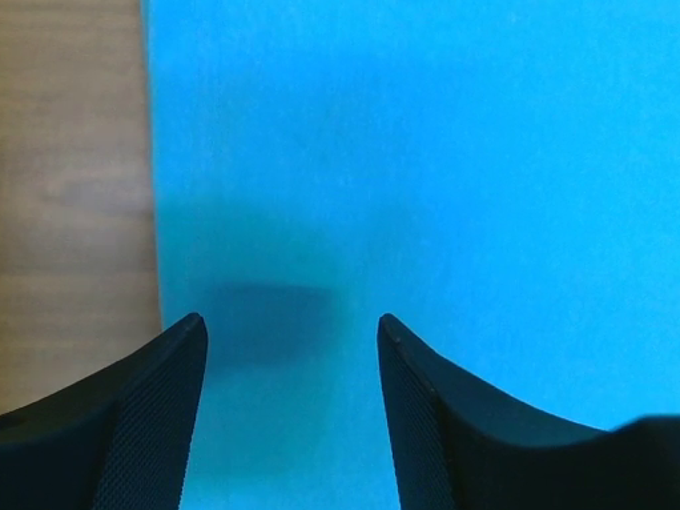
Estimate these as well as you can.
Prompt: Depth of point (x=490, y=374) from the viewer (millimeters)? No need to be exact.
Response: Looks like 182 millimetres.

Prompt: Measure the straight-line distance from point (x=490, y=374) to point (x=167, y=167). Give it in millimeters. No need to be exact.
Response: Best guess: 127 millimetres.

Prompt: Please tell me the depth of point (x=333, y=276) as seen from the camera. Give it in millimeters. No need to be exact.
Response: Somewhere near 166 millimetres.

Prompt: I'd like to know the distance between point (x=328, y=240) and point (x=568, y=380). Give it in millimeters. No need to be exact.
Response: Close to 101 millimetres.

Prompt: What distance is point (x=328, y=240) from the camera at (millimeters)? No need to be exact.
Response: Looks like 164 millimetres.

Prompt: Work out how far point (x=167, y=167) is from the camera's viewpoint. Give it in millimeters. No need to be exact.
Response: Its depth is about 151 millimetres.

